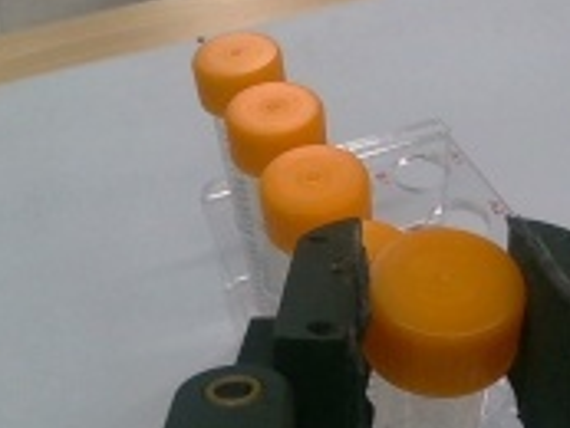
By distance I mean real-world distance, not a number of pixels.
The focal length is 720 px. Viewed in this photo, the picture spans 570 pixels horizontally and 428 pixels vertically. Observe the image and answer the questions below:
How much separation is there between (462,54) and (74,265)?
0.742ft

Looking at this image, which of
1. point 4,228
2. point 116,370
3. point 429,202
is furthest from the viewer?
point 4,228

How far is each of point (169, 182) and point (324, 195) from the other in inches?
8.22

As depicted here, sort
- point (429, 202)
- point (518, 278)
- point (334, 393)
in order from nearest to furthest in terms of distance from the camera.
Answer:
1. point (334, 393)
2. point (518, 278)
3. point (429, 202)

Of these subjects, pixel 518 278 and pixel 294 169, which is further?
pixel 294 169

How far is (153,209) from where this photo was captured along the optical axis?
1.040 ft

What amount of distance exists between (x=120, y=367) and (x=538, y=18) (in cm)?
29.9

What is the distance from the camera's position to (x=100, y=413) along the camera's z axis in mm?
244

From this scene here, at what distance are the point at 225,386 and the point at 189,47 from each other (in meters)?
0.36

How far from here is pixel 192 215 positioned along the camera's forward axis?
31.1cm

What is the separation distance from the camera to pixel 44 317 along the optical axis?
27.9 cm

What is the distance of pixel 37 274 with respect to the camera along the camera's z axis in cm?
29.6

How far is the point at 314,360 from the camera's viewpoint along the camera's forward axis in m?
0.08

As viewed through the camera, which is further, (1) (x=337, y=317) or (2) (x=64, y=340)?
(2) (x=64, y=340)

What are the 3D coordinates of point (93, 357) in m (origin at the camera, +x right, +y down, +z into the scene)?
(-0.068, 0.052, 0.262)

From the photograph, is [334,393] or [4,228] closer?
[334,393]

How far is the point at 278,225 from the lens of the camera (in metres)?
0.13

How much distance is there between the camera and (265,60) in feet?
0.54

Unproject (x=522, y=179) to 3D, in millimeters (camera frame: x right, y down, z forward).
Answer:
(104, -15, 306)

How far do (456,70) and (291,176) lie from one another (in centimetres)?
26.3

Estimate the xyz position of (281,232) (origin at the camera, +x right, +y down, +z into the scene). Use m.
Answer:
(0.000, 0.003, 0.130)

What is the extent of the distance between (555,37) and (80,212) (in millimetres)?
262

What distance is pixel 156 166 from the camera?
338 mm
